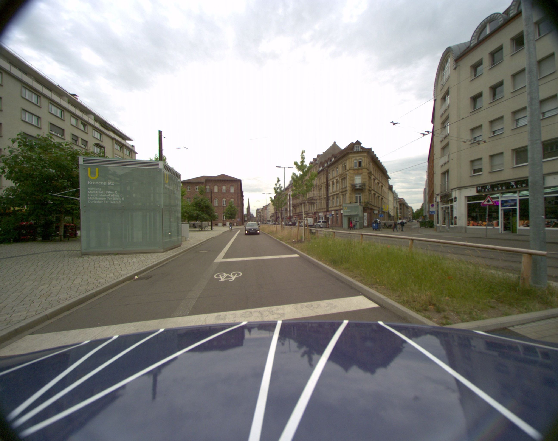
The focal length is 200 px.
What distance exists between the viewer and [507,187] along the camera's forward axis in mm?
15659

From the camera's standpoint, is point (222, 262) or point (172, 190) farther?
point (172, 190)

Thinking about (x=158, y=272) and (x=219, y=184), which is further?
(x=219, y=184)

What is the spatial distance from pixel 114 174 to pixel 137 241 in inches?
125

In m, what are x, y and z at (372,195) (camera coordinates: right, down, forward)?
(20.09, -5.98, 42.76)

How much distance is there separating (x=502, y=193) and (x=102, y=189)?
27541 millimetres

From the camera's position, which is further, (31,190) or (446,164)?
(446,164)

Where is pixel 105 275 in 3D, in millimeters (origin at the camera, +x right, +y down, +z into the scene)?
(-5499, 1659, 6165)

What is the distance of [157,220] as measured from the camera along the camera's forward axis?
30.2 feet

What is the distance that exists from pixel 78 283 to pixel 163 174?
18.8 feet

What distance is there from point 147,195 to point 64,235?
1327 cm

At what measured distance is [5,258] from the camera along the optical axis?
8.90 m

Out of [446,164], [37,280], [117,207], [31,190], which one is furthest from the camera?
[446,164]

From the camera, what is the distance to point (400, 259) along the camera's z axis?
16.9 ft

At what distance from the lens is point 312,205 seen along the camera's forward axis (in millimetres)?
63524

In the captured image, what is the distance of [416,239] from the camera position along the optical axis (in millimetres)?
15458

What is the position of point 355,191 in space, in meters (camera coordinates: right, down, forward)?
(15.24, -6.22, 39.71)

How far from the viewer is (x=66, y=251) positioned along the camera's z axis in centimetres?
1133

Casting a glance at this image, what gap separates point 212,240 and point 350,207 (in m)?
25.6

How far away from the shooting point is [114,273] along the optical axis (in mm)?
6434

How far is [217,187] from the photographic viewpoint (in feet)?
230

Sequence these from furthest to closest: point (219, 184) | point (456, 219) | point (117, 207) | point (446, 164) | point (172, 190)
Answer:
point (219, 184) → point (446, 164) → point (456, 219) → point (172, 190) → point (117, 207)

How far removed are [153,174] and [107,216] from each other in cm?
275
